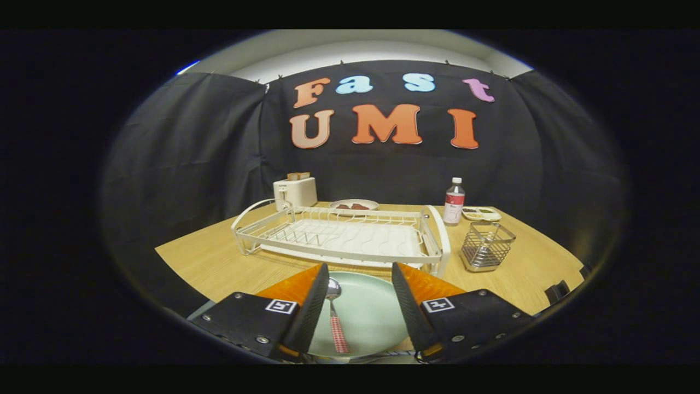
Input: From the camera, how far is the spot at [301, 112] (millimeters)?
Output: 896 mm from the camera.
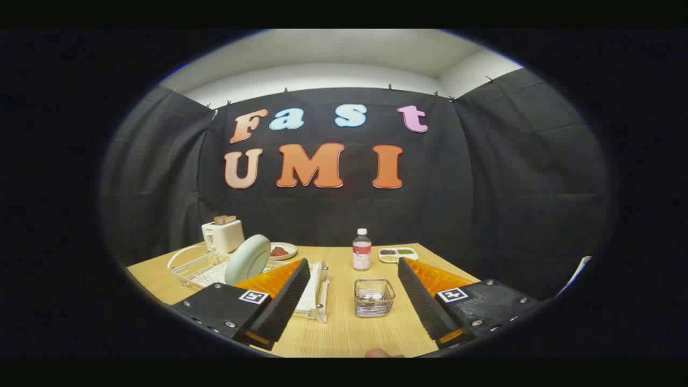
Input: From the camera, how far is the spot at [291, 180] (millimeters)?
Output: 855 mm from the camera.
